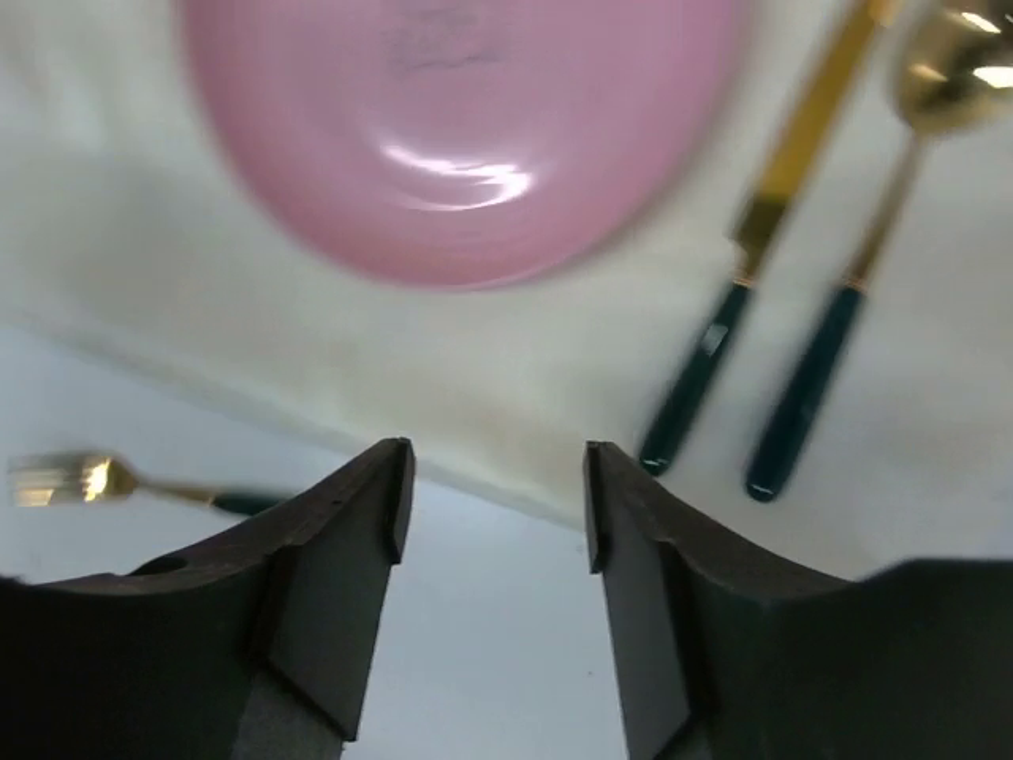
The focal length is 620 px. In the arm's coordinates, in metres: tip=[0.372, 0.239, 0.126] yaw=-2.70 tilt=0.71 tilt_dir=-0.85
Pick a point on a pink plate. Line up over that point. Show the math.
Pink plate: pixel (448, 143)
Spot straight below the gripper: (567, 375)
Gap right in the picture ≈ -0.046 m
Gap up in the picture ≈ 0.089 m
Picture right, in the arm's axes = (cos(yaw), sin(yaw)) = (cos(-2.70), sin(-2.70)) = (-0.904, -0.427)
Picture up, in the arm's axes = (-sin(yaw), cos(yaw)) = (0.427, -0.904)
Move = gap right × picture right + gap up × picture up = -0.046 × (-0.904, -0.427) + 0.089 × (0.427, -0.904) = (0.080, -0.061) m
Goal = tip + move = (0.372, 0.239) + (0.080, -0.061) = (0.452, 0.178) m
Distance to move = √(0.080² + (-0.061)²) = 0.101 m
Lined up already (within 0.02 m)? 0.101 ≥ 0.02, so no
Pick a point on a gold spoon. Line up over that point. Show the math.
Gold spoon: pixel (955, 83)
Spot straight below the gripper: (567, 375)
Gap right in the picture ≈ 0.126 m
Gap up in the picture ≈ 0.103 m
Picture right, in the arm's axes = (cos(yaw), sin(yaw)) = (cos(-2.70), sin(-2.70)) = (-0.904, -0.427)
Picture up, in the arm's axes = (-sin(yaw), cos(yaw)) = (0.427, -0.904)
Move = gap right × picture right + gap up × picture up = 0.126 × (-0.904, -0.427) + 0.103 × (0.427, -0.904) = (-0.070, -0.147) m
Goal = tip + move = (0.372, 0.239) + (-0.070, -0.147) = (0.302, 0.092) m
Distance to move = √((-0.070)² + (-0.147)²) = 0.163 m
Lined up already (within 0.02 m)? 0.163 ≥ 0.02, so no
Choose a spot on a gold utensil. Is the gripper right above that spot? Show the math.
Gold utensil: pixel (779, 186)
Spot straight below the gripper: (567, 375)
Gap right in the picture ≈ 0.075 m
Gap up in the picture ≈ 0.072 m
Picture right, in the arm's axes = (cos(yaw), sin(yaw)) = (cos(-2.70), sin(-2.70)) = (-0.904, -0.427)
Picture up, in the arm's axes = (-sin(yaw), cos(yaw)) = (0.427, -0.904)
Move = gap right × picture right + gap up × picture up = 0.075 × (-0.904, -0.427) + 0.072 × (0.427, -0.904) = (-0.037, -0.097) m
Goal = tip + move = (0.372, 0.239) + (-0.037, -0.097) = (0.335, 0.142) m
Distance to move = √((-0.037)² + (-0.097)²) = 0.104 m
Lined up (within 0.02 m)? 0.104 ≥ 0.02, so no
